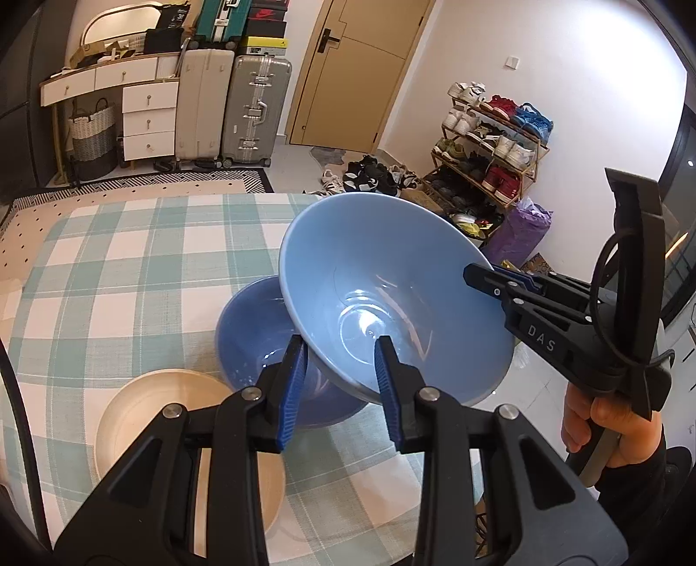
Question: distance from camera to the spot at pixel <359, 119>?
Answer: 2.69 meters

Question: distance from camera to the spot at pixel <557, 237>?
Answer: 1.48 meters

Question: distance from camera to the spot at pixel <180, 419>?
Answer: 0.06 meters

